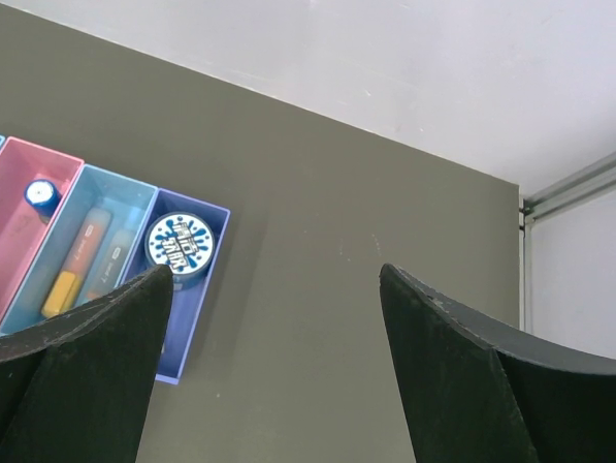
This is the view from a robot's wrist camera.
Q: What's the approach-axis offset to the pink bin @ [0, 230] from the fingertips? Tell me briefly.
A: Around 174 mm to go.
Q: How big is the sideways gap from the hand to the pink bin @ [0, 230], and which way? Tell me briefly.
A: Approximately 288 mm to the left.
